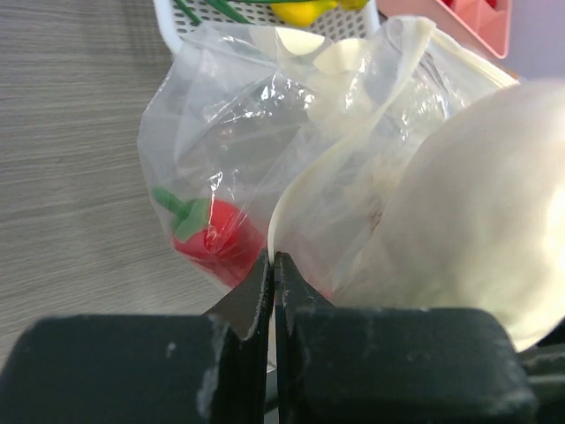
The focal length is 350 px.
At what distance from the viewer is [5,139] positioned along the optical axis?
0.307 m

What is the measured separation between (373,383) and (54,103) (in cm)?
39.5

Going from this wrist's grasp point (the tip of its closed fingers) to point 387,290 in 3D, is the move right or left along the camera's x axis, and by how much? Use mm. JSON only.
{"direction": "right", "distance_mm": 40}

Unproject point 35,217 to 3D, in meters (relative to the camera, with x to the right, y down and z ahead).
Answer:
(-0.225, 0.003, 0.311)

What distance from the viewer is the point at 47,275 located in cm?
31.0

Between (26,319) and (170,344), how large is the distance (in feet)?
1.149

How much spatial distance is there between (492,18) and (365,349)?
80.4 cm

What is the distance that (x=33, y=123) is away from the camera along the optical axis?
1.047ft

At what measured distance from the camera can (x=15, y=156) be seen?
0.309 m

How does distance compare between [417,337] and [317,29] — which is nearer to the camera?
[417,337]

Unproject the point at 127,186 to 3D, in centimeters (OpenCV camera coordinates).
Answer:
(-15.9, -2.8, 35.2)

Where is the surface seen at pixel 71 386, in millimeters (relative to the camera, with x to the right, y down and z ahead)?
(-19, 15, 30)

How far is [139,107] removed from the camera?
1.207 feet

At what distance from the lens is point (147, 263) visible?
13.90 inches

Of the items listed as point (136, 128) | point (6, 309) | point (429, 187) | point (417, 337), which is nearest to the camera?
point (417, 337)

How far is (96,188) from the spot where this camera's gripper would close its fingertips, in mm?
265

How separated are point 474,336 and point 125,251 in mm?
358

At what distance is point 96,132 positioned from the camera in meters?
0.344

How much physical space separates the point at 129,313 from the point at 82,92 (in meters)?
0.224

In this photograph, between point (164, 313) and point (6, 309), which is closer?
point (6, 309)

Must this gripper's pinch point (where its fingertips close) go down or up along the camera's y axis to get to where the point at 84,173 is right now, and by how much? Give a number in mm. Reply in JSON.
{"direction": "up", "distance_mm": 57}

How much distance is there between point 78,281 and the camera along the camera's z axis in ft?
1.052

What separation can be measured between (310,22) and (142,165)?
0.272 metres

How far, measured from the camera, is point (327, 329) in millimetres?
33

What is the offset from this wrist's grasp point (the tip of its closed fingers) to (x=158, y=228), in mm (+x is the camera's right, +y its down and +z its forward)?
(-127, -3, 213)

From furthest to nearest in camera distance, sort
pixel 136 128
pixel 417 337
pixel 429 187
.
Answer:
pixel 136 128
pixel 429 187
pixel 417 337

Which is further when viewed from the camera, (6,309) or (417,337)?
(6,309)
